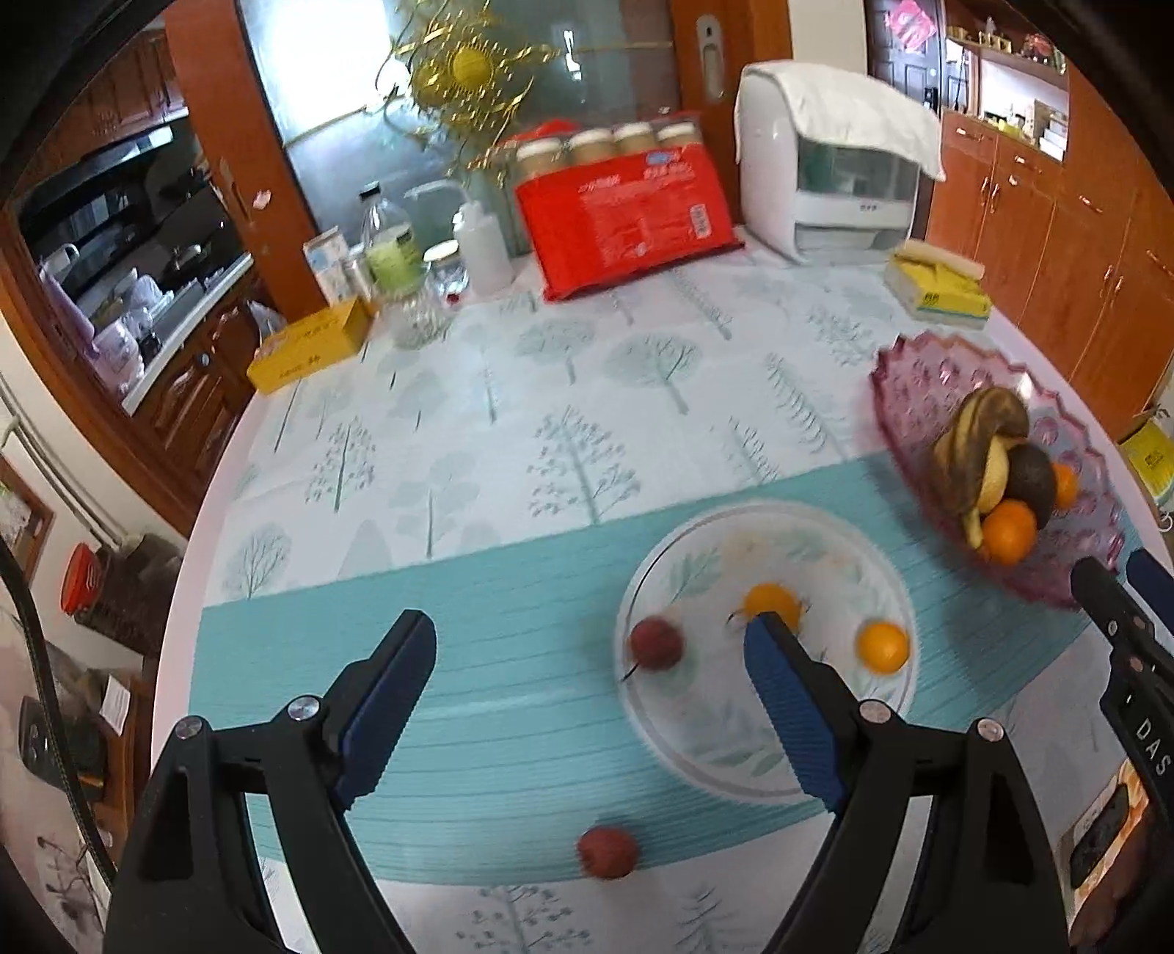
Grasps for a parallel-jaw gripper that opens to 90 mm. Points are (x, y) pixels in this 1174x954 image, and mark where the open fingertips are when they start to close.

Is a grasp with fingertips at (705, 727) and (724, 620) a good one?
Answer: No

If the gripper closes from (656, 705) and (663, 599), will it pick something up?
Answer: Yes

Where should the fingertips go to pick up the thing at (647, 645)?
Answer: [[612, 650], [699, 649]]

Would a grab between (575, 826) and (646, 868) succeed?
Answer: Yes

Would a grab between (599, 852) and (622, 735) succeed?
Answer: No

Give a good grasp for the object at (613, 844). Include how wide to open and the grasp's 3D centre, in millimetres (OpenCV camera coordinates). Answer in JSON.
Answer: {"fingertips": [[566, 826], [652, 872]], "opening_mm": 55, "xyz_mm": [13, 189, 188]}

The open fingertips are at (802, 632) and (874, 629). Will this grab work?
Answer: No

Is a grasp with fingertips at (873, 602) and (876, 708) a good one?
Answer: Yes

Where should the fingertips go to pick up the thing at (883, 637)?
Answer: [[855, 617], [897, 689]]

